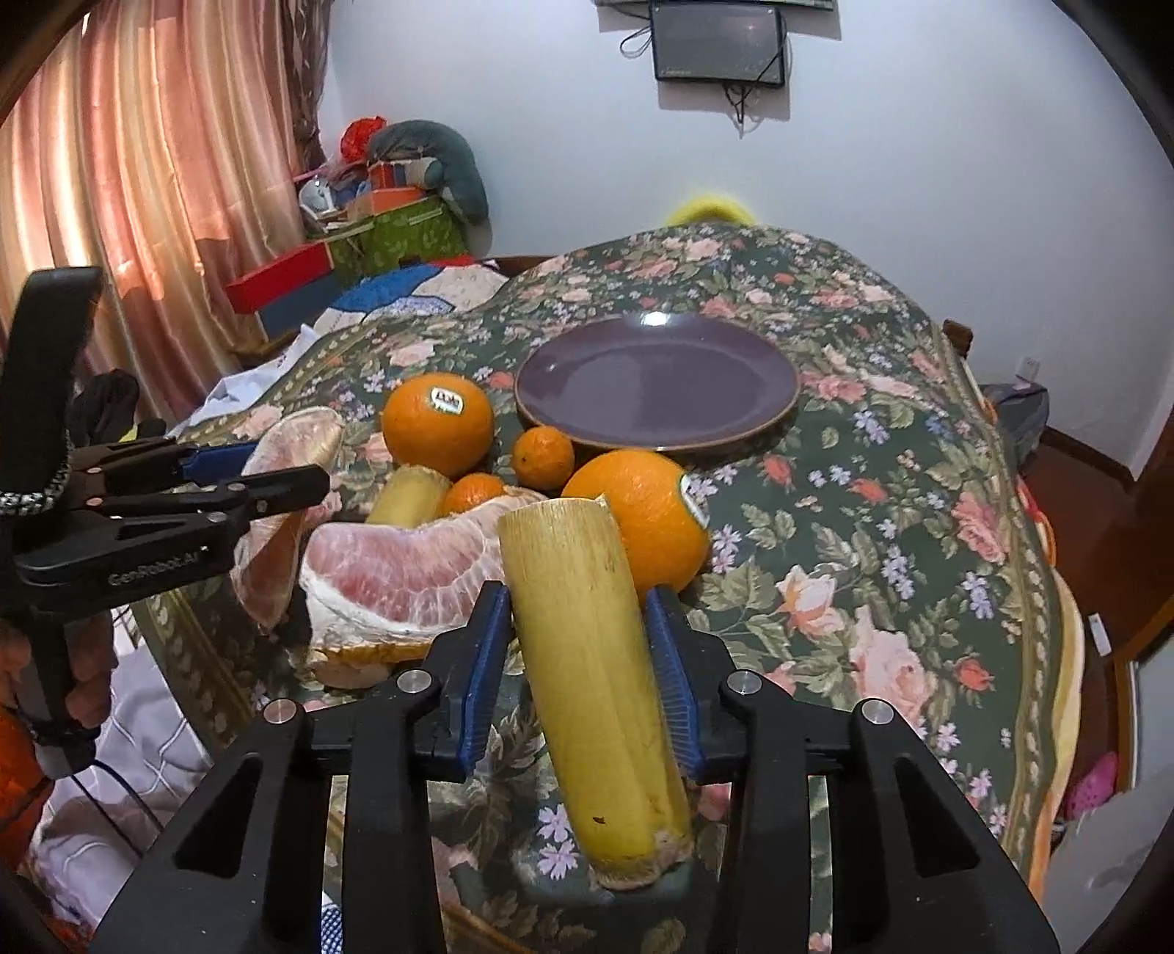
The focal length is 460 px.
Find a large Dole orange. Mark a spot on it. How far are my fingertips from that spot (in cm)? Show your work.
Where the fingertips would meet: pixel (576, 612), depth ≈ 12.9 cm
Large Dole orange: pixel (662, 521), depth ≈ 15.4 cm
Forward = object depth - fingertip depth = 15.4 - 12.9 = 2.5 cm
Right of the fingertips ≈ 3.0 cm
Down from the fingertips ≈ -2.5 cm
Distance = √(forward² + right² + down²) = √(2.5² + 3.0² + (-2.5)²) = 4.6 cm
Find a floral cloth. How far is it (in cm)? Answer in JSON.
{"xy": [878, 561], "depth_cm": 18.3}
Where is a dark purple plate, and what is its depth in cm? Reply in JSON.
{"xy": [658, 382], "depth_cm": 30.7}
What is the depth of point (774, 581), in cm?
18.2
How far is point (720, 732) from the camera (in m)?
0.07
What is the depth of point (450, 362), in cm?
35.6
